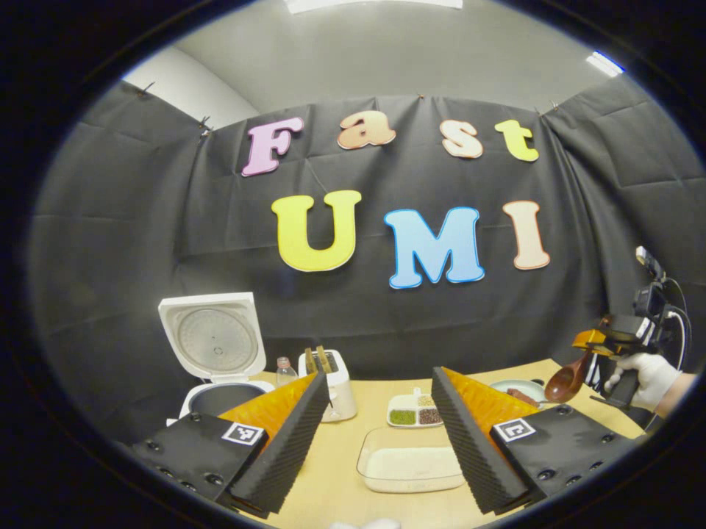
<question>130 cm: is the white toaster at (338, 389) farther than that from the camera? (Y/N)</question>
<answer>N</answer>
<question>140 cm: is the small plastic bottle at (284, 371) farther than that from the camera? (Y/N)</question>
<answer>N</answer>
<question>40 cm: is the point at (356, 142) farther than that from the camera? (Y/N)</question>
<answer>Y</answer>
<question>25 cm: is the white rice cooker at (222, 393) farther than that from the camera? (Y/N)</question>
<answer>Y</answer>
